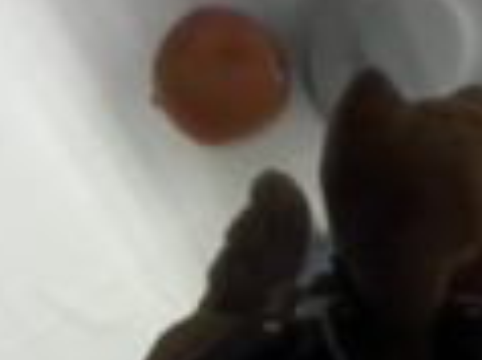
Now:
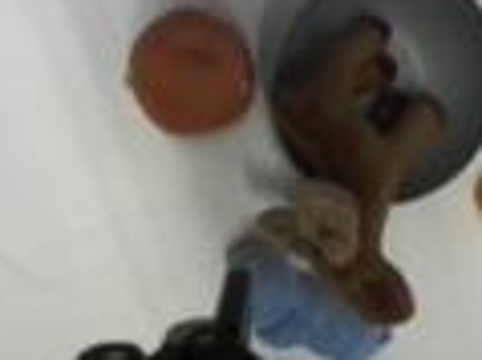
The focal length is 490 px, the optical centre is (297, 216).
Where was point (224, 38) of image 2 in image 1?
[248, 28]
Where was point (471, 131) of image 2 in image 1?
out of view
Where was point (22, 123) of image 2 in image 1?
[57, 165]
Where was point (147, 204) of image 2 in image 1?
[198, 224]
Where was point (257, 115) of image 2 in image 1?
[296, 106]
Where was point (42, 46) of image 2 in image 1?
[62, 82]
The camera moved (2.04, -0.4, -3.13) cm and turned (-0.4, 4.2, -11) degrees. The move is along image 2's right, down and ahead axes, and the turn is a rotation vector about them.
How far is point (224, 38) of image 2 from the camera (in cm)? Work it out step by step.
Same point in image 1: (248, 28)
Lens distortion: small
Without the rotation = (248, 28) rotated by (0.4, -4.2, 11) degrees = (249, 13)
Parallax in x = 249 - 224 = 25 px
Pixels from centre = 249 - 297 = -48 px
Depth = (focal length × move right - pixels from centre × move ahead) / parallax = (490 × 2.04 - (-48) × (-3.13)) / 25 = (999.6 - 150.24) / 25 = 849.36 / 25 = 34.0 cm
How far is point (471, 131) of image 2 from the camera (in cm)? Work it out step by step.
Same point in image 1: out of view, so can't triangulate
Depth ≈ 37.7 cm
